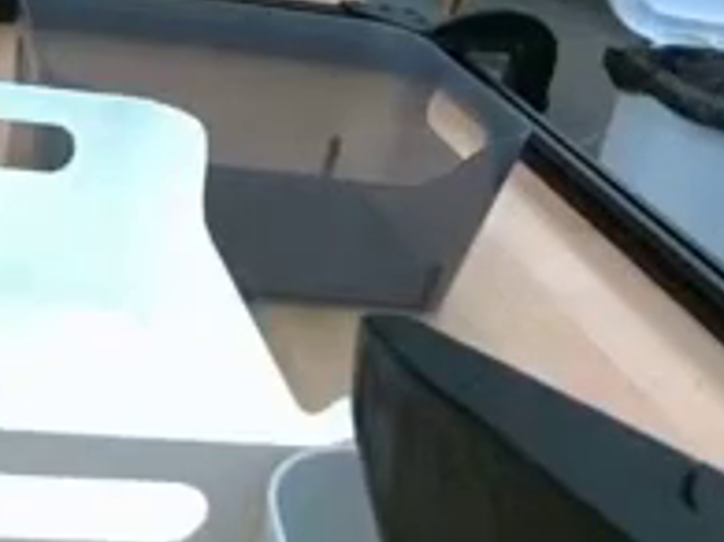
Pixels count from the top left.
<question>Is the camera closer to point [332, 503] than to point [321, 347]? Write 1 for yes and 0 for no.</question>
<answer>1</answer>
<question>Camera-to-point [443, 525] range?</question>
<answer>roughly 3.7in</answer>
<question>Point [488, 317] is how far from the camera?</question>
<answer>roughly 21.2in</answer>
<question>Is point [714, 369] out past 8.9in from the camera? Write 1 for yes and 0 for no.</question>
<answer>1</answer>
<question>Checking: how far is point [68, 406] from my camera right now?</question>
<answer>roughly 15.2in</answer>
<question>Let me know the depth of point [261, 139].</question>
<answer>roughly 23.4in</answer>
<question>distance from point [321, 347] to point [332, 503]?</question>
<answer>roughly 8.3in</answer>
